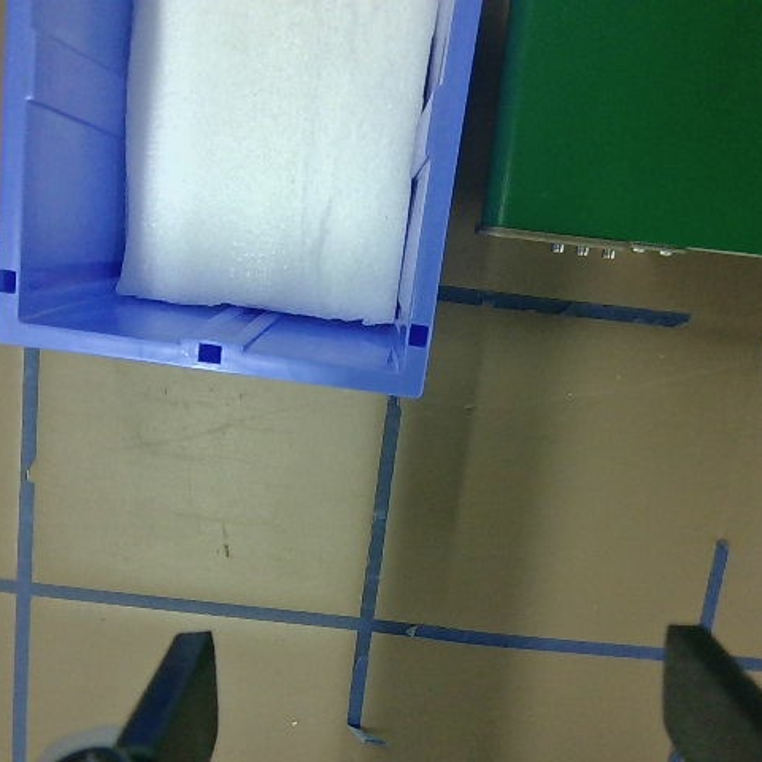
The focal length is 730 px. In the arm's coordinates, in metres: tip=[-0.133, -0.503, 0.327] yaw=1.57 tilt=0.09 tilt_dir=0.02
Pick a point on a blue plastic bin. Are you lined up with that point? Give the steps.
Blue plastic bin: at (67, 46)
Spot straight below the gripper: (395, 376)
Offset right in the image ≈ -0.156 m
Offset up in the image ≈ 0.179 m
Image right, in the arm's axes = (cos(yaw), sin(yaw)) = (cos(1.57), sin(1.57)) = (0.001, 1.000)
Image up, in the arm's axes = (-sin(yaw), cos(yaw)) = (-1.000, 0.001)
Move = offset right * image right + offset up * image up = -0.156 * (0.001, 1.000) + 0.179 * (-1.000, 0.001) = (-0.179, -0.156) m
New position = tip + move = (-0.133, -0.503) + (-0.179, -0.156) = (-0.312, -0.659) m
Distance to move = sqrt((-0.179)^2 + (-0.156)^2) = 0.237 m
Lined up (within 0.02 m)? 0.237 >= 0.02, so no
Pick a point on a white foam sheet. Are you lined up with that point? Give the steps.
White foam sheet: at (272, 110)
Spot straight below the gripper: (395, 376)
Offset right in the image ≈ -0.070 m
Offset up in the image ≈ 0.161 m
Image right, in the arm's axes = (cos(yaw), sin(yaw)) = (cos(1.57), sin(1.57)) = (0.001, 1.000)
Image up, in the arm's axes = (-sin(yaw), cos(yaw)) = (-1.000, 0.001)
Move = offset right * image right + offset up * image up = -0.070 * (0.001, 1.000) + 0.161 * (-1.000, 0.001) = (-0.161, -0.070) m
New position = tip + move = (-0.133, -0.503) + (-0.161, -0.070) = (-0.294, -0.573) m
Distance to move = sqrt((-0.161)^2 + (-0.070)^2) = 0.176 m
Lined up (within 0.02 m)? 0.176 >= 0.02, so no
